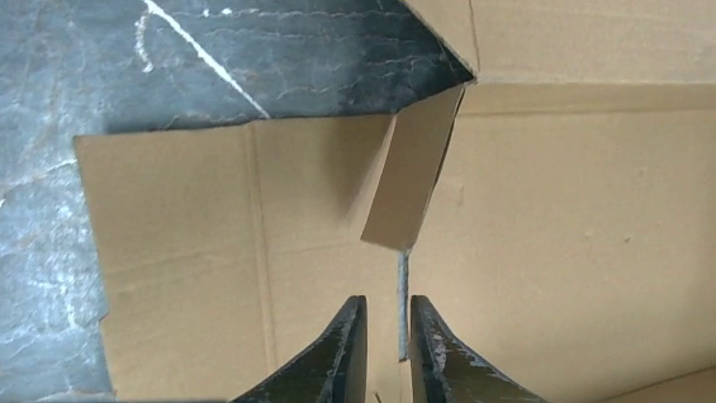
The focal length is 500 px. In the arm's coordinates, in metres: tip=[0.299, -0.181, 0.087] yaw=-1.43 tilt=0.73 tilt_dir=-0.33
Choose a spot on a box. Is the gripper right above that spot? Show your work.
Box: at (587, 199)
Spot straight below the gripper: (321, 250)
Error right in the image ≈ 0.144 m
Error up in the image ≈ 0.013 m
Image right, in the arm's axes = (cos(yaw), sin(yaw)) = (cos(-1.43), sin(-1.43)) = (0.140, -0.990)
Image up, in the arm's axes = (-sin(yaw), cos(yaw)) = (0.990, 0.140)
Move = error right × image right + error up × image up = 0.144 × (0.140, -0.990) + 0.013 × (0.990, 0.140) = (0.033, -0.141) m
Target = tip + move = (0.299, -0.181) + (0.033, -0.141) = (0.332, -0.322) m
Distance to move = √(0.033² + (-0.141)²) = 0.145 m
Lined up (within 0.02 m)? 0.145 ≥ 0.02, so no
